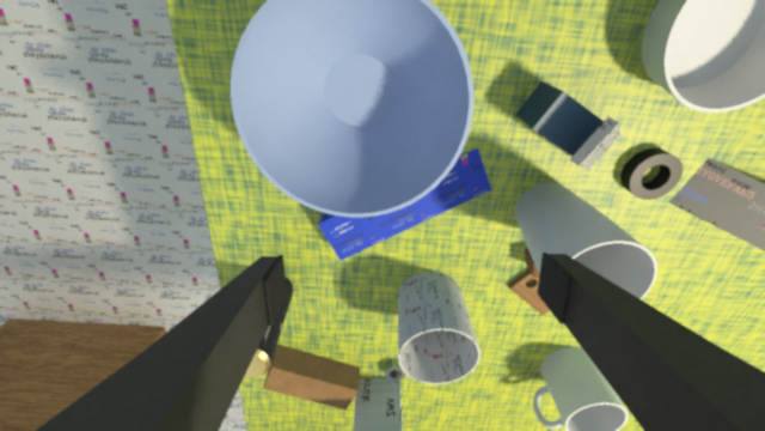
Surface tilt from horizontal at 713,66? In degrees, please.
0
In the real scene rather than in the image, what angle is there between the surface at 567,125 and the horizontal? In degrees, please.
0
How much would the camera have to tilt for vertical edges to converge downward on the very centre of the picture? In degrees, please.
30
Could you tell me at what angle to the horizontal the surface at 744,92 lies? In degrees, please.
79
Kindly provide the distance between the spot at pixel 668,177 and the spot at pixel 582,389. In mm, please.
315
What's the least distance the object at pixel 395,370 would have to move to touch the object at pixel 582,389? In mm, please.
212
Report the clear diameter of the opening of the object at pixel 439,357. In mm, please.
94
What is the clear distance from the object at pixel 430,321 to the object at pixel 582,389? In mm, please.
190
